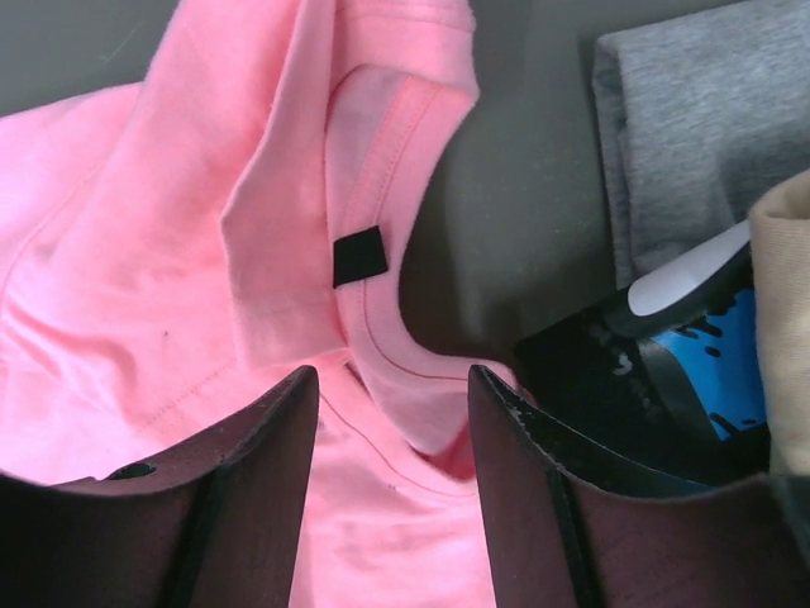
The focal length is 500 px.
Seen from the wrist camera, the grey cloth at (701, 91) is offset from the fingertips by 3.5 in right.
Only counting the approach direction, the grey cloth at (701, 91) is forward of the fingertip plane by 2.2 in.
